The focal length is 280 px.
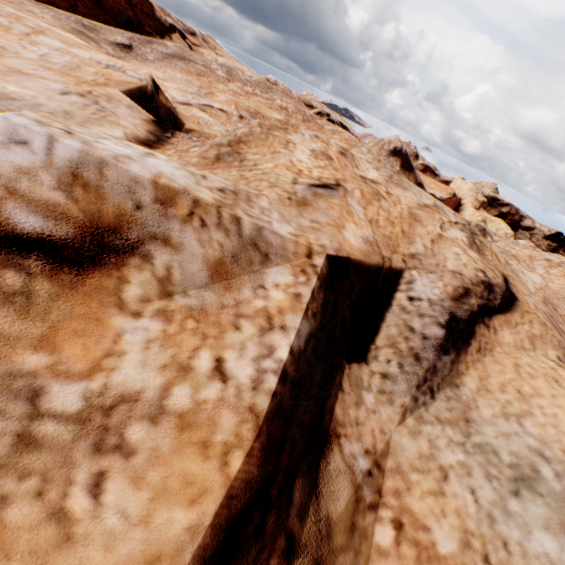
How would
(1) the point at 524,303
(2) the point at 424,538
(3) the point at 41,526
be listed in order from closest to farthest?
(3) the point at 41,526 → (2) the point at 424,538 → (1) the point at 524,303

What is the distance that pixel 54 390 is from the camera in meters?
2.32

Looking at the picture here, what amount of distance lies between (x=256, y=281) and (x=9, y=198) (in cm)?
255

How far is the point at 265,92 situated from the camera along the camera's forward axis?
2222 centimetres

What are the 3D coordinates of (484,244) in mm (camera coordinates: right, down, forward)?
(5102, -971, 7145)

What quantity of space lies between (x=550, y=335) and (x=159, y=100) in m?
12.7

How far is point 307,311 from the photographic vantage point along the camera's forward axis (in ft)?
11.0

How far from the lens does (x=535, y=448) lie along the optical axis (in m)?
4.12

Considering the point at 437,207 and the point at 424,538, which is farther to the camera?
the point at 437,207

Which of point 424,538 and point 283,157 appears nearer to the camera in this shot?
point 424,538

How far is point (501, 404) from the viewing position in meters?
4.59

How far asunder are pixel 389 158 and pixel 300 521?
75.9 ft

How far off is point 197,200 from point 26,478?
2.95m

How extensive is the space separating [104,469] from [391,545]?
3176mm

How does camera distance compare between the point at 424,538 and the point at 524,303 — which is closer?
the point at 424,538

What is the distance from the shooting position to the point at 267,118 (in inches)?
747

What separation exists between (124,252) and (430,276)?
5.25m

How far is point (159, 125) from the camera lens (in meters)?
8.51

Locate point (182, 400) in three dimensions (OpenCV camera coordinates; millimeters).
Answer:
(-851, 1001, 2398)

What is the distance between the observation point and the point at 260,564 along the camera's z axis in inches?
83.6

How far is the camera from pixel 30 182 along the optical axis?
2.85 meters

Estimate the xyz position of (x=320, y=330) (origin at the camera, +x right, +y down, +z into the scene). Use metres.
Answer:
(0.48, 0.62, 3.65)

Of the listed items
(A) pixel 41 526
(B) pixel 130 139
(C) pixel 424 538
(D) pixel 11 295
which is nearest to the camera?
(A) pixel 41 526
